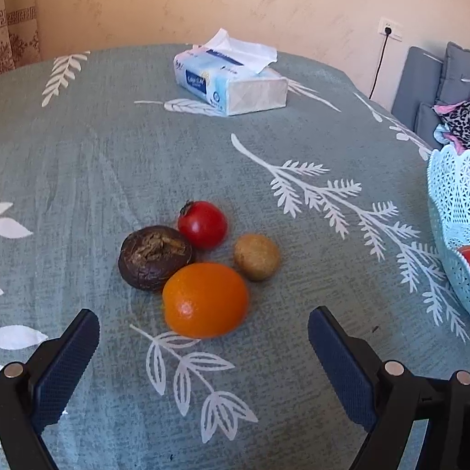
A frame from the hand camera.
**Question:** In a coordinate system for this image where y increases upward, would the orange @ <205, 299> get a higher y value than the small red fruit @ <202, 223>?
**Answer:** no

**Question:** If the wrist camera were aimed at the small brown fruit @ <256, 256>, which way should it pan to aim at the dark wrinkled fruit @ <154, 256>, left or right?
**Answer:** left

